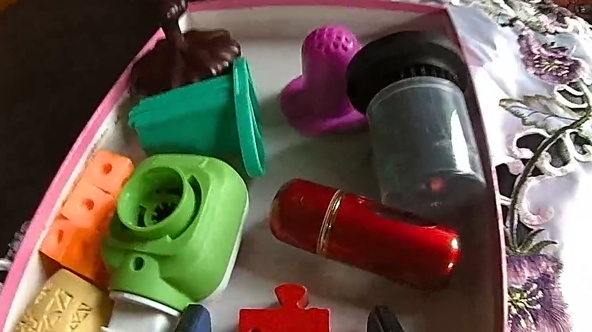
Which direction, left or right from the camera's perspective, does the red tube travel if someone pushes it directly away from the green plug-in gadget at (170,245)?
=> Right.
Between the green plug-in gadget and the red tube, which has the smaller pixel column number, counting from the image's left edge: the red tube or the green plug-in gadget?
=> The green plug-in gadget.
